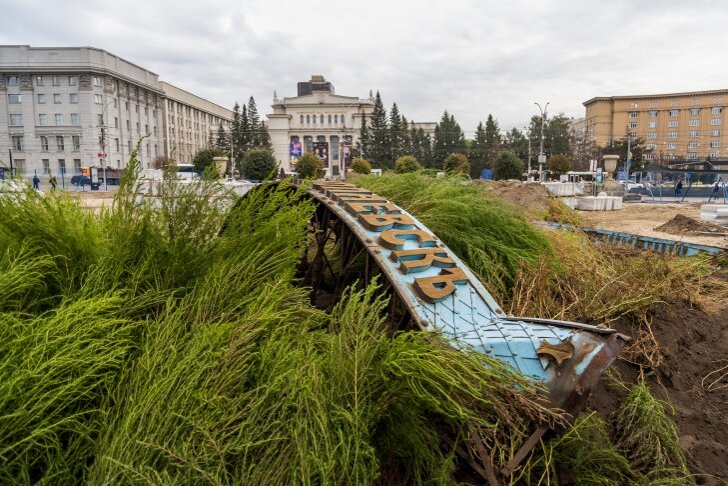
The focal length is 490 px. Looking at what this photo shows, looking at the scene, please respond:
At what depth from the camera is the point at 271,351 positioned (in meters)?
2.62

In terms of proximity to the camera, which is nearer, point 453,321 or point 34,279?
point 34,279

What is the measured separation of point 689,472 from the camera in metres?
2.88

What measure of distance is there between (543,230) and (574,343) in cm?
423

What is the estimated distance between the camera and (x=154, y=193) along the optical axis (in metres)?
3.98

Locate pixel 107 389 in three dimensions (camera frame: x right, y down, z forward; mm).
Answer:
(-1199, 683, 2271)

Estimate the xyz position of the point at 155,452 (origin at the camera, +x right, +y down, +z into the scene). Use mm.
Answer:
(-841, 843, 1959)

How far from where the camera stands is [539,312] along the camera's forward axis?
4.51 metres

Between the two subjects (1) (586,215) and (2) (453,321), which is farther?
(1) (586,215)

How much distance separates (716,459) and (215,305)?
3.29 m

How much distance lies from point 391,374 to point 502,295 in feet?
9.12

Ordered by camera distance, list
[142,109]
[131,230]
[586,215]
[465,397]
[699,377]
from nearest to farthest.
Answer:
[465,397], [131,230], [699,377], [586,215], [142,109]

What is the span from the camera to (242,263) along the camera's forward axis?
326cm

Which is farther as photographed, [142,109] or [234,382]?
[142,109]

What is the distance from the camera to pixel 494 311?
344 cm

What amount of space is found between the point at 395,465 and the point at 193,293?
5.01 feet

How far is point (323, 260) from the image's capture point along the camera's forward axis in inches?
243

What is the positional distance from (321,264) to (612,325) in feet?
10.1

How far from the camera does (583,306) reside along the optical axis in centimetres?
480

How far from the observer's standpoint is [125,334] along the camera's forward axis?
2.49 metres

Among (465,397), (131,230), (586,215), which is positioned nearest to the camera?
(465,397)

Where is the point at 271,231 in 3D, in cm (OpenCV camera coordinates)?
(-68, -8, 357)

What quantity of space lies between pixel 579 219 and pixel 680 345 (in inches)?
440
